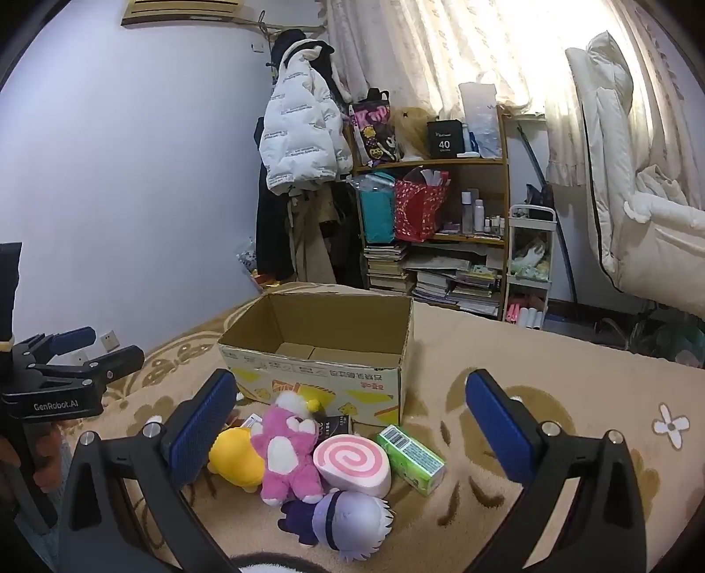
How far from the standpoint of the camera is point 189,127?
1.03 metres

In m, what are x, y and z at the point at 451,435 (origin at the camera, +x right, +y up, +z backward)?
(0.122, -0.174, -0.283)

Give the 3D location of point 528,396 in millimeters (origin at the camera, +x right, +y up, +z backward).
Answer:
(248, -145, -300)

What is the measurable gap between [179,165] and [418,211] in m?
1.18

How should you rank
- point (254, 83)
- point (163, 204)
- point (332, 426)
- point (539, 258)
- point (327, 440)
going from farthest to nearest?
point (254, 83)
point (163, 204)
point (539, 258)
point (332, 426)
point (327, 440)

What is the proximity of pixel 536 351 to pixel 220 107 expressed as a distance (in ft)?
5.58

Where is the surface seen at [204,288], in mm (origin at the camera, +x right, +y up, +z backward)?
(-783, 21, -1299)

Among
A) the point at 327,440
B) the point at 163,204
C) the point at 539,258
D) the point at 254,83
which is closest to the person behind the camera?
the point at 327,440

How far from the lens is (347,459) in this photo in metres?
0.23

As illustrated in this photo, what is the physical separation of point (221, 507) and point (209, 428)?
0.27 meters

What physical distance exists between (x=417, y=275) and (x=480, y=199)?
471mm

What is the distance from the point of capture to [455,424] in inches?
11.60

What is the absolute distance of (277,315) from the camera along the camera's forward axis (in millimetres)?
465

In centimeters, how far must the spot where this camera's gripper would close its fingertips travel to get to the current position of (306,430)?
17.5

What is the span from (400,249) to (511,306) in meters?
0.58

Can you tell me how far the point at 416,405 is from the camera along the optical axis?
33.8 cm

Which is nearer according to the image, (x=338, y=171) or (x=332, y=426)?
(x=332, y=426)

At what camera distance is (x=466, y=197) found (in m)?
1.02

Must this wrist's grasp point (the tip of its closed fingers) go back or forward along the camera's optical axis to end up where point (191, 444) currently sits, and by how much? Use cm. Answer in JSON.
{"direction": "back", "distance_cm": 6.6}

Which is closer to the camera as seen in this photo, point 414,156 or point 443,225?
point 414,156

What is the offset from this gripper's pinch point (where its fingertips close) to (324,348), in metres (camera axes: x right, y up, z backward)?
(-0.047, -0.062, -0.339)

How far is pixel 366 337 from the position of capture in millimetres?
431

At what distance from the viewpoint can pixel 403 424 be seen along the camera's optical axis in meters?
0.32

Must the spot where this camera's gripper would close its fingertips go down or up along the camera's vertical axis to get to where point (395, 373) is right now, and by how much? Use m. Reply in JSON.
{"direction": "down", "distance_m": 0.044}

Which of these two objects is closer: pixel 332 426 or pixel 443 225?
pixel 332 426

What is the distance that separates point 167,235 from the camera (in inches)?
43.18

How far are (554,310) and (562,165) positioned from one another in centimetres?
71.1
